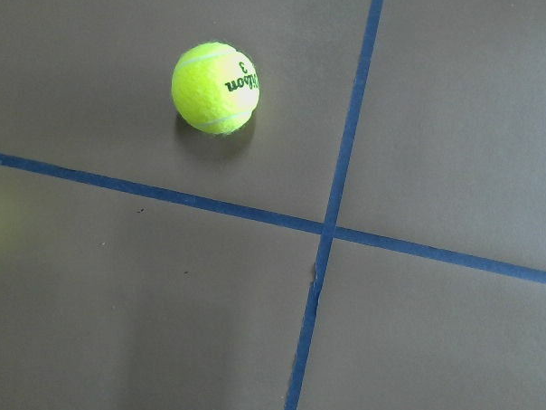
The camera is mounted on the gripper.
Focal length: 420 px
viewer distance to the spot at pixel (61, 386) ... 34.8 cm
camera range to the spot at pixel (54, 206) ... 35.8 cm
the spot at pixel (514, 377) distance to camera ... 34.6 cm
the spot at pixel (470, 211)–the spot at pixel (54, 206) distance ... 35.5 cm
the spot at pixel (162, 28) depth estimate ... 36.8 cm
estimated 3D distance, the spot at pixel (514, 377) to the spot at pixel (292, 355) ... 18.5 cm
